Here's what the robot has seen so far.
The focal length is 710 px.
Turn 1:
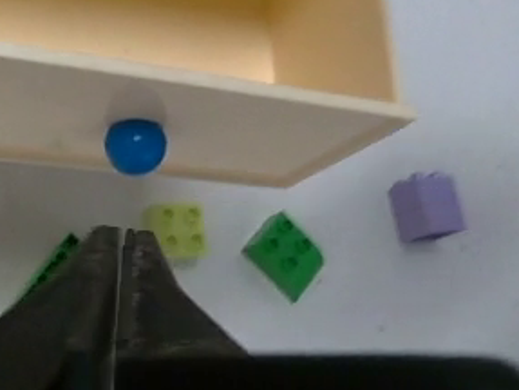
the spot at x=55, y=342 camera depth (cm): 8.4
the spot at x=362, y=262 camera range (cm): 49.5
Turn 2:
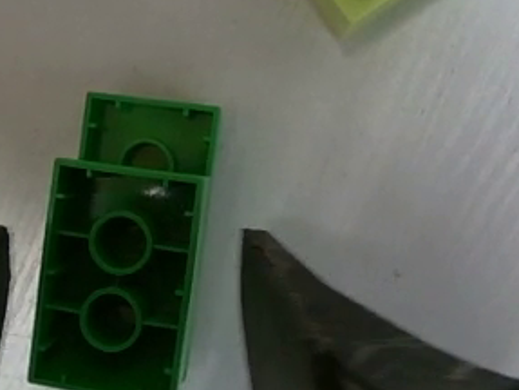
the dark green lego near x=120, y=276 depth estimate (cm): 14.8
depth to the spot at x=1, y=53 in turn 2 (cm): 17.4
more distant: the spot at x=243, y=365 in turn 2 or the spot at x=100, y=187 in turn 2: spot at x=243, y=365 in turn 2
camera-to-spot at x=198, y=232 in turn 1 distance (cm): 42.0
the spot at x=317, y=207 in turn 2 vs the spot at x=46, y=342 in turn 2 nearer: spot at x=46, y=342 in turn 2
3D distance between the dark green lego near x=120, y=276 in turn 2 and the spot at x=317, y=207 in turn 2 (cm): 5.3
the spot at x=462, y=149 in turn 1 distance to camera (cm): 57.0
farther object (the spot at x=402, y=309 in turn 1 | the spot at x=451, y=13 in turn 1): spot at x=451, y=13 in turn 1
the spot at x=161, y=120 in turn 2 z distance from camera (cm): 16.0
